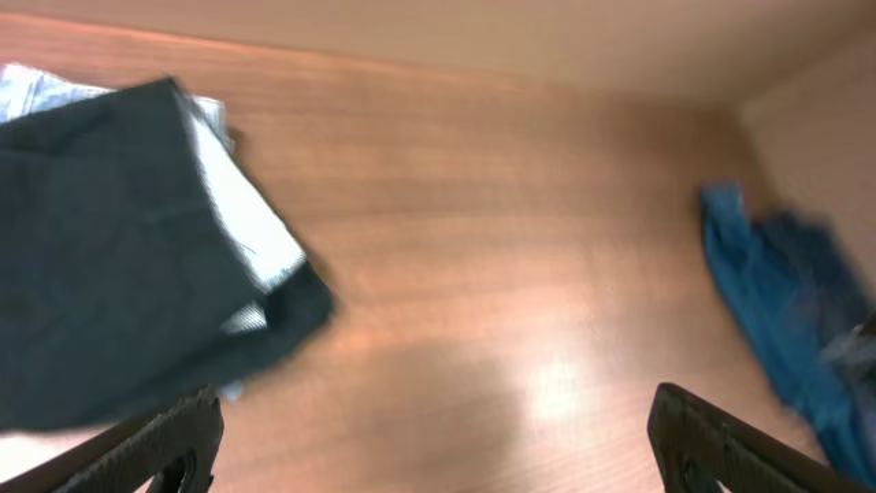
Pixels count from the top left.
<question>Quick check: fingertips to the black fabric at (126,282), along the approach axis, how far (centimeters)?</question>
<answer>18.4 cm</answer>
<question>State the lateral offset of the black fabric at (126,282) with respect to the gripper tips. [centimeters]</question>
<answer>Left by 21.0 cm</answer>
